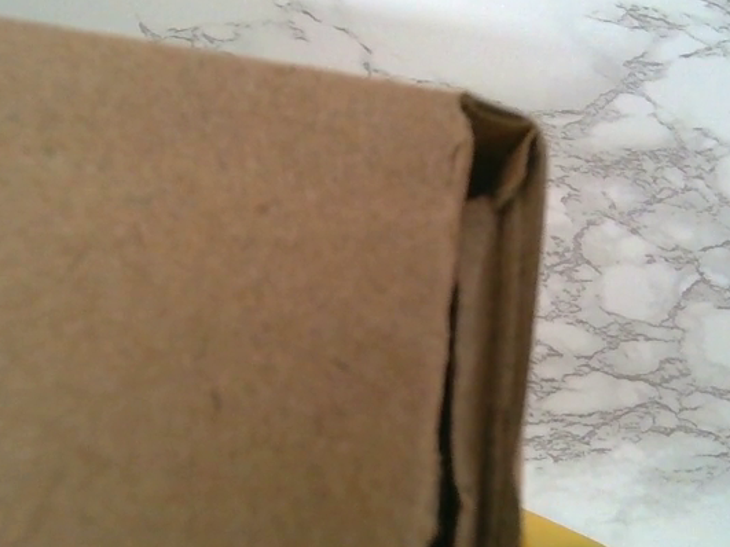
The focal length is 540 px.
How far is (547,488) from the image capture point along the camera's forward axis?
0.582ft

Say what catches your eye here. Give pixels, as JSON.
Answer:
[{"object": "paper box", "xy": [205, 327]}]

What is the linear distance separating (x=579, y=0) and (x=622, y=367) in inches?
6.52

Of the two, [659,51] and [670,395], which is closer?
[670,395]

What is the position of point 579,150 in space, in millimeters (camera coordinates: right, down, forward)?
(88, -50, 219)

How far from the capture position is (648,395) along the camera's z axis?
18.9 centimetres

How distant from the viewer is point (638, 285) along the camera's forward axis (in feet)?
0.662

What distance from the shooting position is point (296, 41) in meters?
0.227

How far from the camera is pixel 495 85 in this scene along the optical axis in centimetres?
22.6

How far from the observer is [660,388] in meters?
0.190

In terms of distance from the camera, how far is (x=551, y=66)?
23.1 centimetres

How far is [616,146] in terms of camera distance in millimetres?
220

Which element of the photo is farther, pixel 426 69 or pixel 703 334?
pixel 426 69

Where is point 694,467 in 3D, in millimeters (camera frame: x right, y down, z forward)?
(115, 68, 182)

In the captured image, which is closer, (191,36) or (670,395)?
(670,395)

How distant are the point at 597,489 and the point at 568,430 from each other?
2.1cm

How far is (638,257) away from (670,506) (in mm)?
90

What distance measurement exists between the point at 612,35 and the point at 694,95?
45 millimetres
